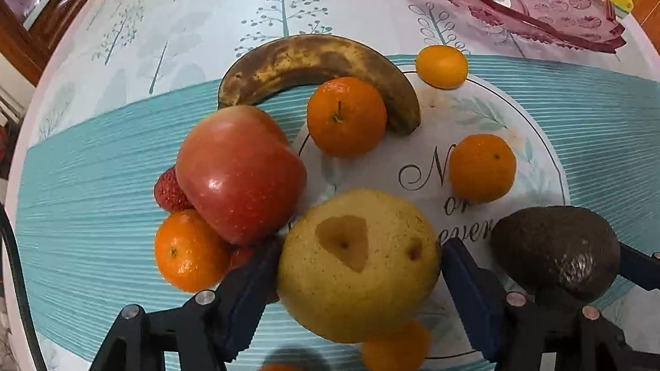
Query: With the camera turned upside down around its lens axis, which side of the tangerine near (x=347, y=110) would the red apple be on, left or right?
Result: right
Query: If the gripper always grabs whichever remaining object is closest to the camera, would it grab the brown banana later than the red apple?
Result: yes
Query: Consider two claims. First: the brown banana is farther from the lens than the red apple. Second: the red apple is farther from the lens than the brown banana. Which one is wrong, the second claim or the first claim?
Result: the second claim
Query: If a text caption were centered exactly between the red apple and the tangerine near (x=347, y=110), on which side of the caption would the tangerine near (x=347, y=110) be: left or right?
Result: right
